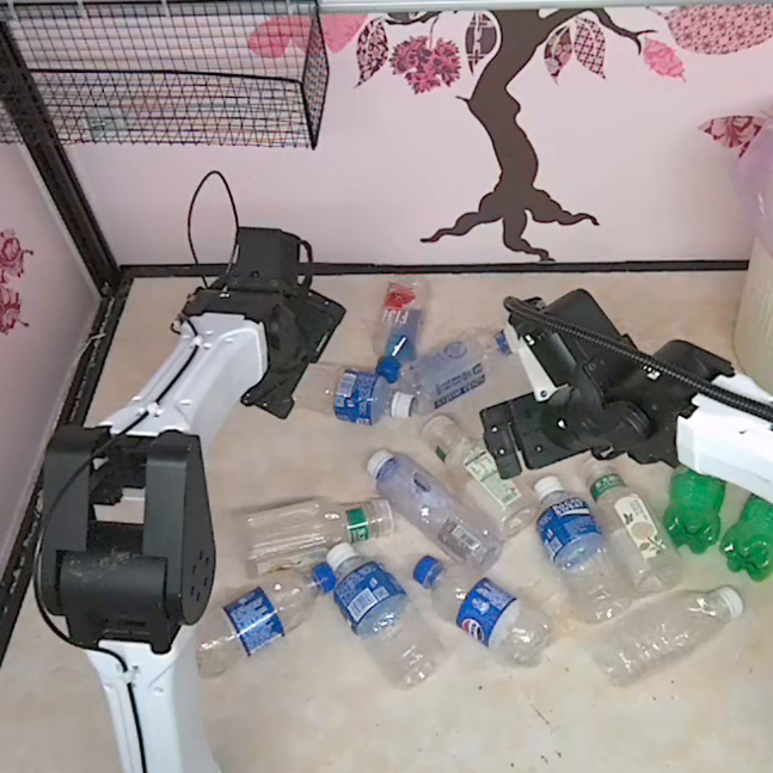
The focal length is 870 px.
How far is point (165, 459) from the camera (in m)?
0.530
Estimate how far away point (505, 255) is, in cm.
127.0
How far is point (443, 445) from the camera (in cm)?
101.2
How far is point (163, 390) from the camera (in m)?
0.601
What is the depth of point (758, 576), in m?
0.920
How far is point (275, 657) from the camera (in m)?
0.874
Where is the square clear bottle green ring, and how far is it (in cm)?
(288, 534), 95.1 cm
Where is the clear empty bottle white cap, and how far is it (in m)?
(625, 648), 0.881 m
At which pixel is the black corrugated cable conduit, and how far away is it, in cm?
(712, 399), 58.7 cm
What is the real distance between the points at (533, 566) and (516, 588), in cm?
3.3
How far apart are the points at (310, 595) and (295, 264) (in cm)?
34.3
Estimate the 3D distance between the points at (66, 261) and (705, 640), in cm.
94.4
